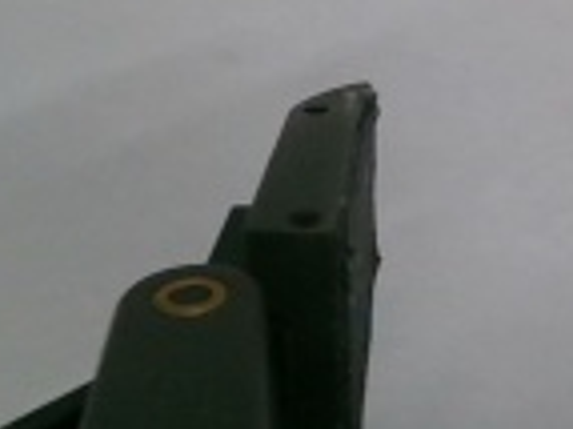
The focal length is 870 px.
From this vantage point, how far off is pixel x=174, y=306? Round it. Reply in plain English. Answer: The estimated depth of pixel x=174, y=306 from the camera is 0.07 meters.
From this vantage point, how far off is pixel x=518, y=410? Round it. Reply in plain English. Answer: The estimated depth of pixel x=518, y=410 from the camera is 0.15 meters.
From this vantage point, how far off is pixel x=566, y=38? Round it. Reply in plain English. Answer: The estimated depth of pixel x=566, y=38 from the camera is 0.18 meters.
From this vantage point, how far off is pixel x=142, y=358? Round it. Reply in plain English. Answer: The estimated depth of pixel x=142, y=358 from the camera is 0.07 meters.
